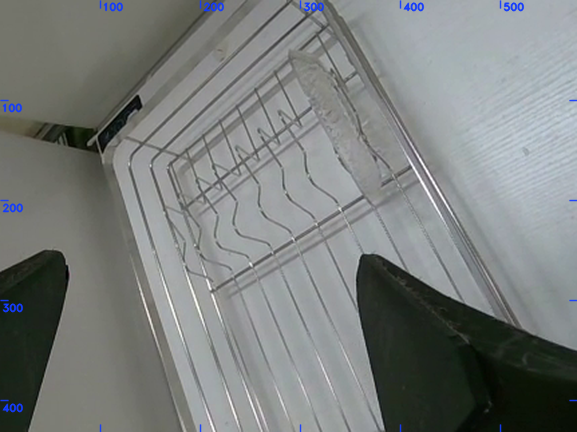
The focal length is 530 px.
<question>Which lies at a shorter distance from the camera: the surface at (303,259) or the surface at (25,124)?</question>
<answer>the surface at (303,259)</answer>
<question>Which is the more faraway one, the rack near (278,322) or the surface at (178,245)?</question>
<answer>the surface at (178,245)</answer>
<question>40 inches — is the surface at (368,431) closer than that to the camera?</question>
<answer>yes</answer>
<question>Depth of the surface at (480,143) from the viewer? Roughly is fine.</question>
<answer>roughly 18 inches</answer>
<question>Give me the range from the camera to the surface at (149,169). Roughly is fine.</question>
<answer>roughly 27 inches</answer>
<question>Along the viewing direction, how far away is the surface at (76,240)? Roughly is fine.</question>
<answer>roughly 28 inches</answer>
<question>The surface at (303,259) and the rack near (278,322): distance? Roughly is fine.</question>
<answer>roughly 3 inches</answer>
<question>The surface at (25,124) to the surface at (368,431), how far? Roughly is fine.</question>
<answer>roughly 23 inches</answer>
